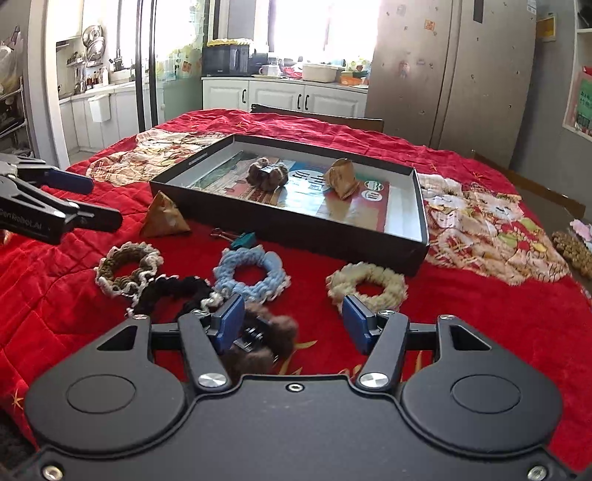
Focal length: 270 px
Which has more distance from the camera: pixel (520, 303) or the fridge near (450, 70)? -> The fridge near (450, 70)
Determine whether the teal binder clip near (243, 239) or the tan pyramid pouch near (341, 178) is closer to the camera. -> The teal binder clip
camera to the brown fuzzy hair clip near (266, 172) distance pls
A rough figure will do. -> 36 cm
Which is nearer to the camera, would you say: pixel (326, 66) or pixel (360, 318)? -> Pixel (360, 318)
is pixel (155, 29) nearer to camera compared to pixel (264, 141)
Reply YES or NO. -> NO
What's the length of the vector from the tan pyramid pouch near (341, 178) to the teal binder clip near (243, 239)? A rough figure will do. -> 17 cm
Please determine how far apart the black shallow box near (325, 236) and the brown fuzzy hair clip near (266, 172) are. A rough figure will do. -> 14 cm
